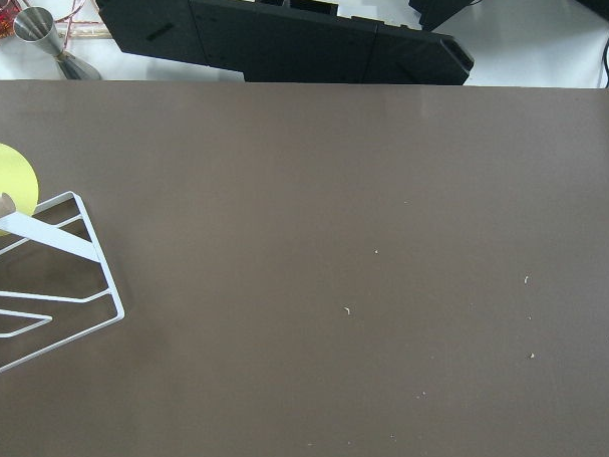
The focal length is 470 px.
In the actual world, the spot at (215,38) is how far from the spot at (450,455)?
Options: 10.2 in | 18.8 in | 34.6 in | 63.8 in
18.8 in
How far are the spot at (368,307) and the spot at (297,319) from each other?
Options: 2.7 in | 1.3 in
2.7 in
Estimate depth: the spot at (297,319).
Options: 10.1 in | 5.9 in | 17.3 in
17.3 in
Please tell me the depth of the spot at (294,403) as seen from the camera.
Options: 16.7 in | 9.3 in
16.7 in
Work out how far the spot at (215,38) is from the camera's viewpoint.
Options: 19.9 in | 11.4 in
19.9 in
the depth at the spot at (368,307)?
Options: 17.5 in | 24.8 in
17.5 in
